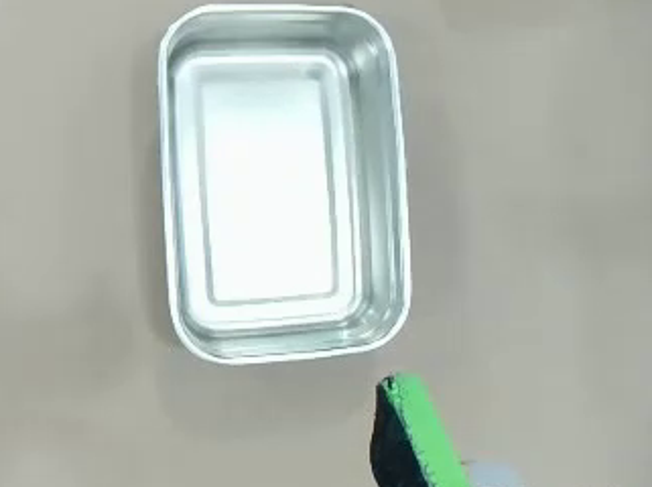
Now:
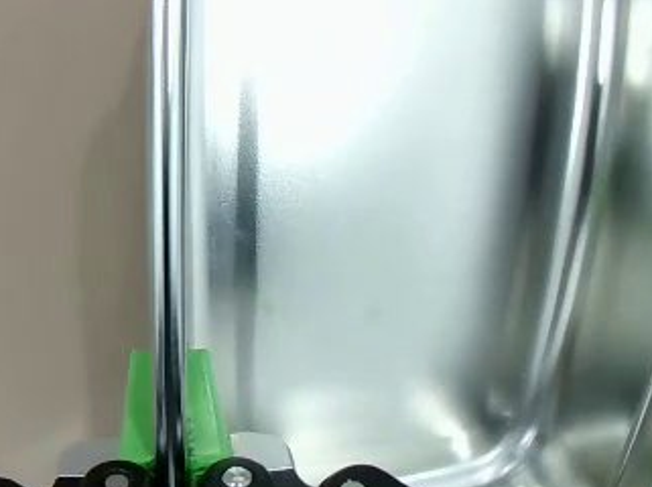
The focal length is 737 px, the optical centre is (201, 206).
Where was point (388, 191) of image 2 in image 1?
[268, 173]
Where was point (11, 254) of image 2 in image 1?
[117, 206]
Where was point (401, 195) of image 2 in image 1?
[274, 174]
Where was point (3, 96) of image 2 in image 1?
[111, 143]
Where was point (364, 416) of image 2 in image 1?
[284, 287]
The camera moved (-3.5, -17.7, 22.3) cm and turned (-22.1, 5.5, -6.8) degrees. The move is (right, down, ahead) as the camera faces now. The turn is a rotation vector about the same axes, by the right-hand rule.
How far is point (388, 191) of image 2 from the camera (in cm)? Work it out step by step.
Same point in image 1: (268, 173)
Lens distortion: small
Corrected for the turn = (268, 173) rotated by (22.1, -5.5, 6.8) degrees = (221, -126)
Disparity in y = -126 − 191 = -317 px
Pixels from centre = -126 − 206 = -332 px
Depth = (focal length × move down − pixels from centre × move ahead) / disparity = (737 × (-17.7) − (-332) × 22.3) / (-317) = (-13044.9 − (-7403.6)) / (-317) = -5641.3 / (-317) = 17.8 cm
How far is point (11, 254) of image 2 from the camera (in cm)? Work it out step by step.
Same point in image 1: (117, 206)
Lens distortion: small
Corrected for the turn = (117, 206) rotated by (22.1, -5.5, 6.8) degrees = (52, -111)
Disparity in y = -111 − 254 = -365 px
Pixels from centre = -111 − 206 = -317 px
Depth = (focal length × move down − pixels from centre × move ahead) / disparity = (737 × (-17.7) − (-317) × 22.3) / (-365) = (-13044.9 − (-7069.1)) / (-365) = -5975.8 / (-365) = 16.4 cm
